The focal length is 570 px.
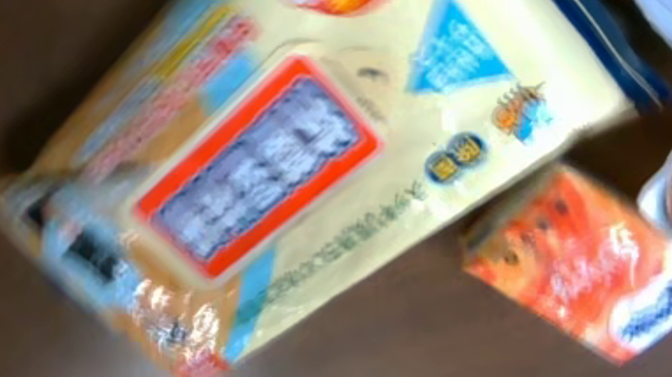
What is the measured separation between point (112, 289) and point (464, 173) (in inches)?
5.71

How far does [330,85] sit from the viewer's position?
0.597ft

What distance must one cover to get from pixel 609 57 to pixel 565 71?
1.7 cm

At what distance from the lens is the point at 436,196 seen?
19.7cm

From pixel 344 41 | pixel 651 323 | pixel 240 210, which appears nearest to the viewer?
pixel 344 41

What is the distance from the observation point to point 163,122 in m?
0.191

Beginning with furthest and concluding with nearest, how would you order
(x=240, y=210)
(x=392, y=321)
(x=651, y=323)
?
(x=392, y=321) → (x=651, y=323) → (x=240, y=210)

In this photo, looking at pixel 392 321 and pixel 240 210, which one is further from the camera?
pixel 392 321

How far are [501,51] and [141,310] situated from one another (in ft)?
0.545

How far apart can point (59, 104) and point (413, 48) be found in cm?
14.6

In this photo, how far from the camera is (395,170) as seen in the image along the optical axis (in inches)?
7.60

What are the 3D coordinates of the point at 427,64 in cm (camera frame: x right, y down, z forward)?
(2.7, -3.7, 17.9)

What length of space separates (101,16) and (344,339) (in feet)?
0.582

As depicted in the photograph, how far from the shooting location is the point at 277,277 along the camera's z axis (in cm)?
21.4

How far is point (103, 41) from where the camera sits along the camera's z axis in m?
0.213

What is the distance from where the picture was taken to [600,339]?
228mm

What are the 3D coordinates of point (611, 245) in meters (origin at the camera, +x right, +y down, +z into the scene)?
(0.092, 0.020, 0.209)

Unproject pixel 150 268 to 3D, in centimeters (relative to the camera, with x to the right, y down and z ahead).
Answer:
(-7.3, 3.2, 21.8)

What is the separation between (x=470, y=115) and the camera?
0.185m

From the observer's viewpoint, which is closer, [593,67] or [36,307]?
[593,67]

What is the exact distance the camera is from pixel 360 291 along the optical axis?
0.260m

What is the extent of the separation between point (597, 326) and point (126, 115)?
0.188 metres
